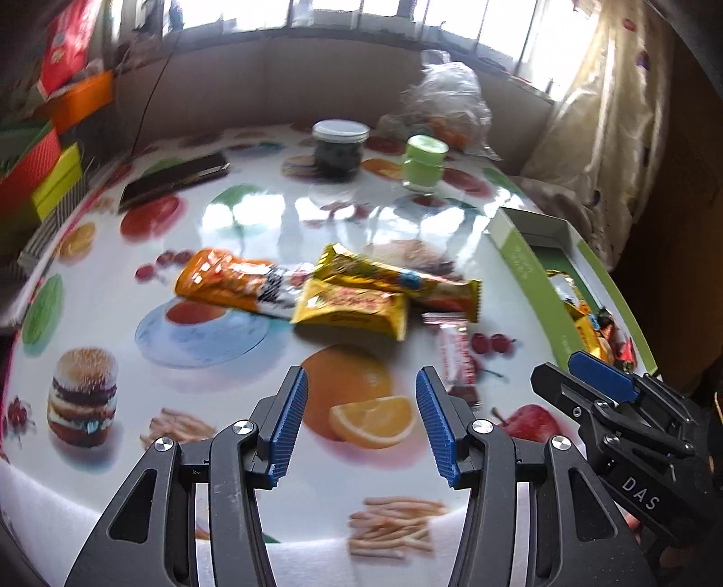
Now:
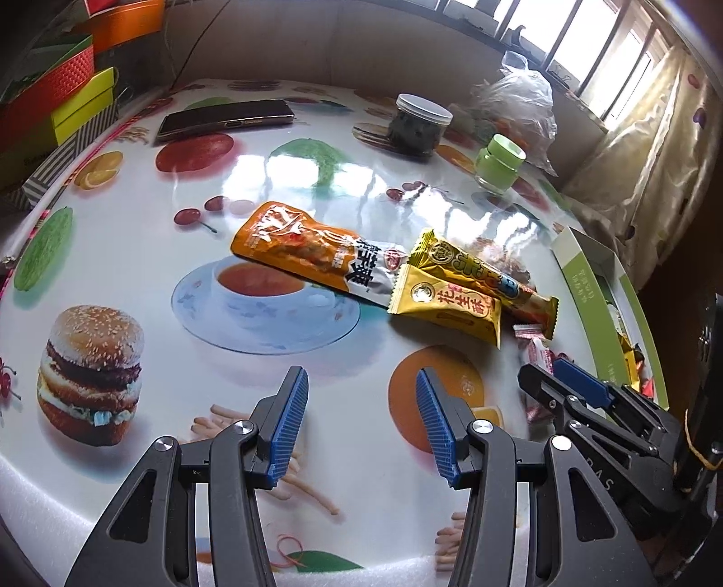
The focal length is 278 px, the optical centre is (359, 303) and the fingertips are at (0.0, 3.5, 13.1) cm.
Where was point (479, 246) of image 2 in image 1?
[393, 248]
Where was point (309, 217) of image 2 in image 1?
[233, 255]
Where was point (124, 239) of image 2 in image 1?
[101, 296]
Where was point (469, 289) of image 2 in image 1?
[364, 290]
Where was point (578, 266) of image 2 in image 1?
[513, 244]
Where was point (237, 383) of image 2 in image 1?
[178, 390]
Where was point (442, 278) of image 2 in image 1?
[339, 285]
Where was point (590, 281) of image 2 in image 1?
[527, 255]
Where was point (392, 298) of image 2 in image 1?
[294, 310]
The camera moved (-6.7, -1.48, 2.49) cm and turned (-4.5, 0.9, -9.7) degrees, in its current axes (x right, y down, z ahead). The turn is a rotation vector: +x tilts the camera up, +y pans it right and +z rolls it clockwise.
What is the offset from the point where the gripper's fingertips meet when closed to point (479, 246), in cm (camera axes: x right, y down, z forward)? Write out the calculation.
In image 1: (393, 248)
Lens distortion: too large to triangulate
Depth by eye ≈ 22.8 cm
Right of the camera ≈ 10.7 cm
Down from the camera ≈ -5.1 cm
From the fingertips = (right, down, depth) - fingertips = (10.7, -5.1, 22.8) - (0.0, 3.5, 13.1) = (10.7, -8.6, 9.7) cm
Would the fingertips close on that exact spot? no
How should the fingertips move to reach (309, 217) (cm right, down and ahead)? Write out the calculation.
In image 1: (233, 255)
Lens distortion: too large to triangulate
Depth by eye ≈ 18.5 cm
Right of the camera ≈ -3.5 cm
Down from the camera ≈ -6.0 cm
From the fingertips = (right, down, depth) - fingertips = (-3.5, -6.0, 18.5) - (0.0, 3.5, 13.1) = (-3.5, -9.5, 5.4) cm
Would the fingertips close on that exact spot? no
